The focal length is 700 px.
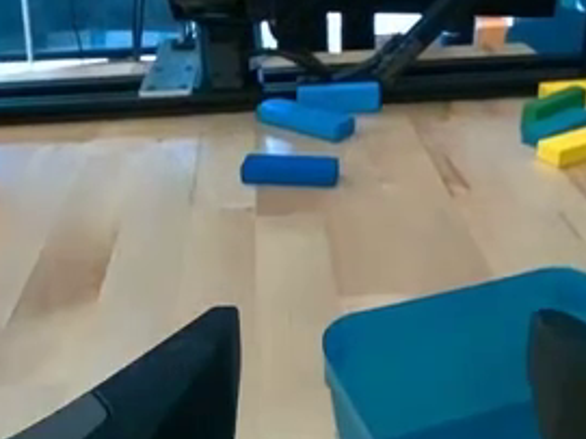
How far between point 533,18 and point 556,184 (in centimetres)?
47.8

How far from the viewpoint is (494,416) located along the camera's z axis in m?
0.320

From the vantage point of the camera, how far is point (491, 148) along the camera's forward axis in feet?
1.911

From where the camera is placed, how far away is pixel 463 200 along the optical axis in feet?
1.658

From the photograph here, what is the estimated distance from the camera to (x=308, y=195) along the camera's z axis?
0.520m

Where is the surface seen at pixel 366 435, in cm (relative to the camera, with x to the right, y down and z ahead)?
(2.4, 7.2, 23.2)

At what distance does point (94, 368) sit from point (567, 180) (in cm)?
36.8

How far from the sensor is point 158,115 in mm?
664

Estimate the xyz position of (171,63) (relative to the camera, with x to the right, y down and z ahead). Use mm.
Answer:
(-126, -162, 732)

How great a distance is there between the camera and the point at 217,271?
437mm

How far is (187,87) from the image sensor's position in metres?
0.677

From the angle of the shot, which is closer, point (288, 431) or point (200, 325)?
point (200, 325)

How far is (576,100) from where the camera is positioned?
2.042 feet

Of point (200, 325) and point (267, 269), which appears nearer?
point (200, 325)

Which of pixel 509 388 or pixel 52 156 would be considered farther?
pixel 52 156

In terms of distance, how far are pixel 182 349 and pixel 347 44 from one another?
0.908m

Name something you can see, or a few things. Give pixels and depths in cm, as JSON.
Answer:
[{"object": "teal tray", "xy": [513, 411], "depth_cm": 32.1}]

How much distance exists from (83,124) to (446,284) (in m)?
0.394
